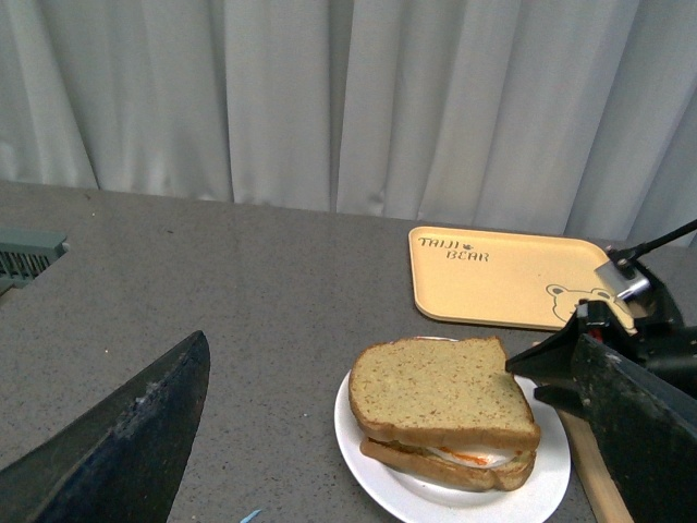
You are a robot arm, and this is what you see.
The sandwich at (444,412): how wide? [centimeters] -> roughly 13.4 cm
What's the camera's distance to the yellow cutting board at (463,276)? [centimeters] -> roughly 62.2 cm
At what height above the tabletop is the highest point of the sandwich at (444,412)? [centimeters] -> roughly 7.5 cm
